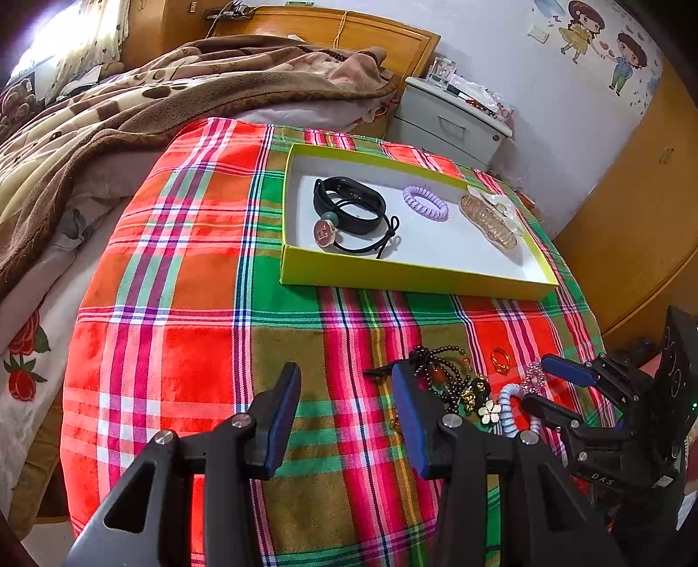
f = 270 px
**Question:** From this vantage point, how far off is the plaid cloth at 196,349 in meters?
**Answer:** 0.129 m

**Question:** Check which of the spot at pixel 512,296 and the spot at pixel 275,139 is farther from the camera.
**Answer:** the spot at pixel 275,139

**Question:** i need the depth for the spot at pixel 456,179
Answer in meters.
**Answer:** 0.278 m

